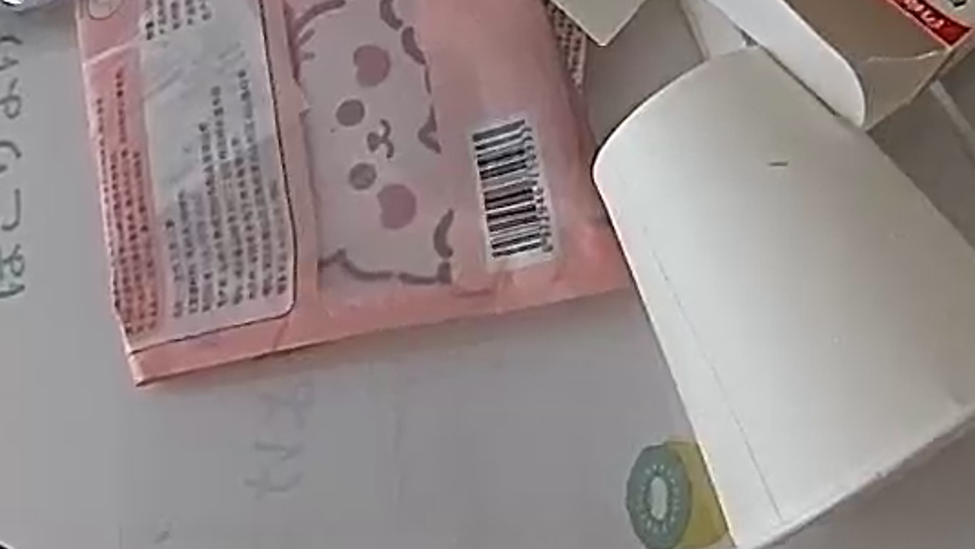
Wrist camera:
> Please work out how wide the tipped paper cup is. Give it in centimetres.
5.6
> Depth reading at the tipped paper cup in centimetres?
18.6
